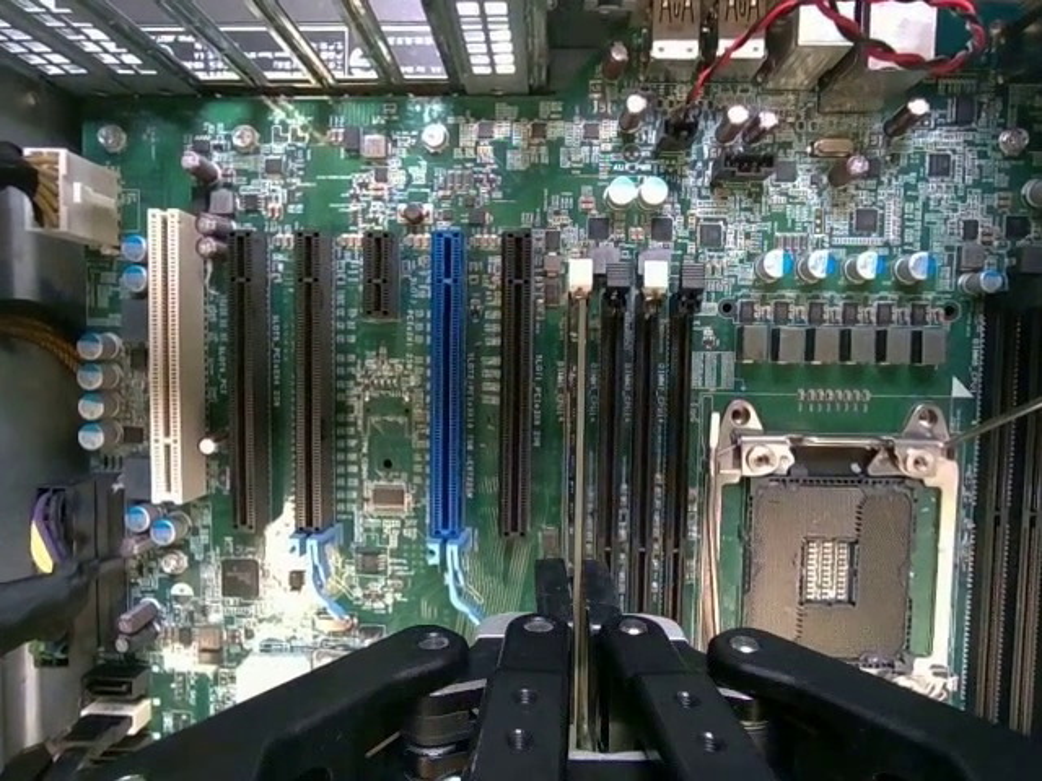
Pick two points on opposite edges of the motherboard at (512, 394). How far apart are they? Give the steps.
Actual span ≈ 26.5 cm
Opposite edges: (110, 410), (980, 377)
Span in pixels = √((980 − 110)² + (410 − 377)²) = 871 px
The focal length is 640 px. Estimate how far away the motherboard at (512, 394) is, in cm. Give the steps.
Depth = focal length × actual span ÷ span in pixels = 640 × 26.5 ÷ 871 = 19.5 cm
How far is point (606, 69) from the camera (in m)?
0.184
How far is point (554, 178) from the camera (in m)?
0.191
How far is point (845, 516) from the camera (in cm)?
19.1
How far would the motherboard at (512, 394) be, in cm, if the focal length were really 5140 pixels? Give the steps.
Depth = focal length × actual span ÷ span in pixels = 5140 × 26.5 ÷ 871 = 156.4 cm
